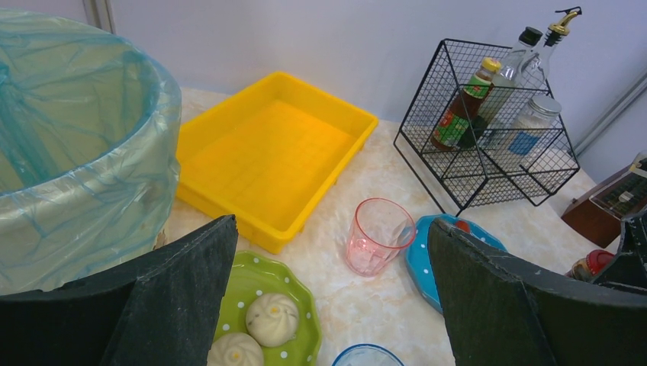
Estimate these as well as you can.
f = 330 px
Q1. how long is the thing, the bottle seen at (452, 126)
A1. About 0.191 m

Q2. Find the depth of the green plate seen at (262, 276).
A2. About 0.420 m

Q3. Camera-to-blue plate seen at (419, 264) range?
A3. About 0.494 m

